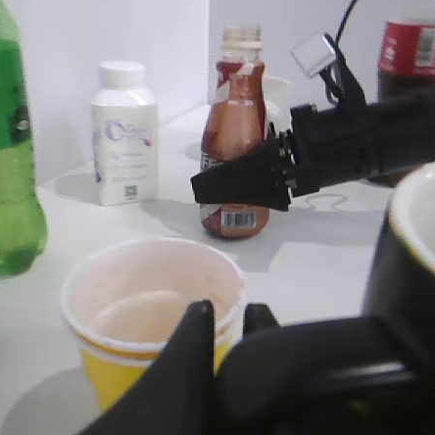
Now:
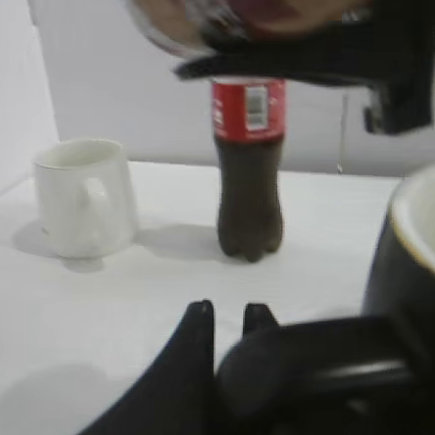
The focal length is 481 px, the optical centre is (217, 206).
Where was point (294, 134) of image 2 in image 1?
hidden
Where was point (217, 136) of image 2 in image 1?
[384, 72]
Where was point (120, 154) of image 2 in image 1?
[287, 89]
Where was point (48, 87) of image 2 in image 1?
[207, 39]
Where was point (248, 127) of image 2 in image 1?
[416, 64]
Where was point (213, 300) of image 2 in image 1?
[363, 208]
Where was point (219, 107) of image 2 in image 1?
[393, 45]
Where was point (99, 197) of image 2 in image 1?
[273, 115]
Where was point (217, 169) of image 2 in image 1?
hidden
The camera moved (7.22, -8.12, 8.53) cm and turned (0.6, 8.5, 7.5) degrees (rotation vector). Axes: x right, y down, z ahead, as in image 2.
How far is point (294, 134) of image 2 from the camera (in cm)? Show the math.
Match in image 1: hidden, so can't triangulate
Estimated depth ≈ 65.2 cm
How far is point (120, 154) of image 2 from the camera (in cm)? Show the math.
Match in image 1: (287, 89)
Lens distortion: small
Without the rotation = (287, 89) rotated by (-0.6, -8.5, -7.5) degrees = (200, 92)
Parallax in x = 200 - 120 = 80 px
Pixels from centre = 200 - 217 = -17 px
Depth = (focal length × move right - pixels from centre × move ahead) / parallax = (481 × 7.22 - (-17) × 8.53) / 80 = (3472.82 - (-145.01)) / 80 = 3617.83 / 80 = 45.2 cm
